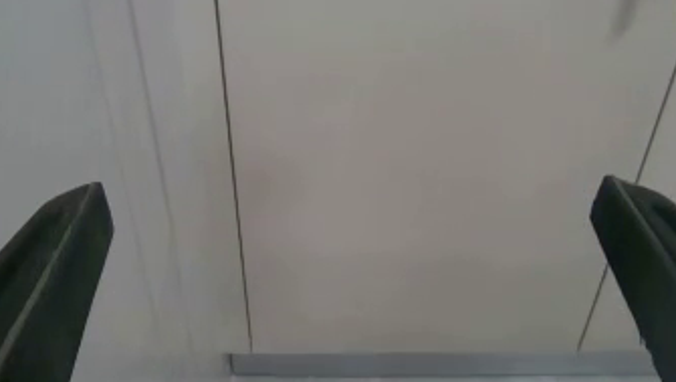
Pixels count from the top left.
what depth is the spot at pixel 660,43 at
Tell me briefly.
That's 22.7 in.
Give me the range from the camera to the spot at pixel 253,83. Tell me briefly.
22.0 in from the camera.
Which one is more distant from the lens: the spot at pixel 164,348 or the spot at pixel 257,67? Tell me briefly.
The spot at pixel 257,67 is further away.
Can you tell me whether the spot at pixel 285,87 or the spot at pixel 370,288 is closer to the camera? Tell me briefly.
I'd say the spot at pixel 285,87.
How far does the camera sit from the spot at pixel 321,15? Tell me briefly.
Roughly 21.0 in.
